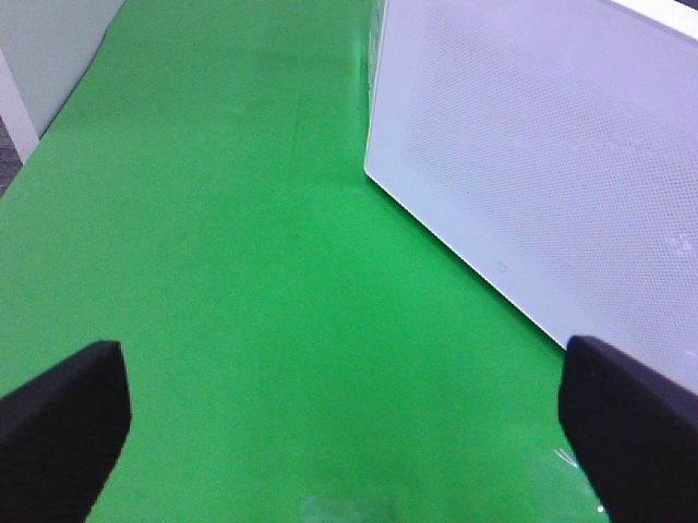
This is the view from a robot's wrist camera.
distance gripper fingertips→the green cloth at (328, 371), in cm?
29.3 cm
